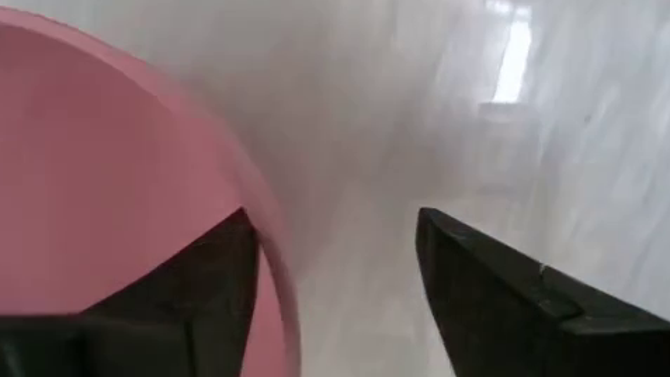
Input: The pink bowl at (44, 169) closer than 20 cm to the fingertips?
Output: yes
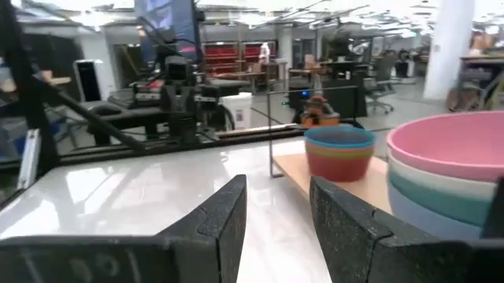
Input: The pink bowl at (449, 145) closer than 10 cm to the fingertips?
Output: no
